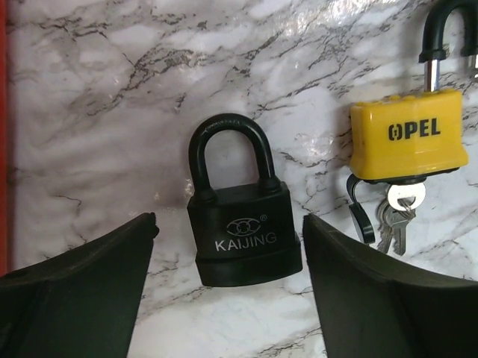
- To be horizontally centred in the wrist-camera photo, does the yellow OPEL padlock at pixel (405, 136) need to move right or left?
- Left
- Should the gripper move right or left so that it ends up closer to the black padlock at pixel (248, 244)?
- Right
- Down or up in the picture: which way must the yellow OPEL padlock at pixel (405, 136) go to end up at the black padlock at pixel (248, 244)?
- Down
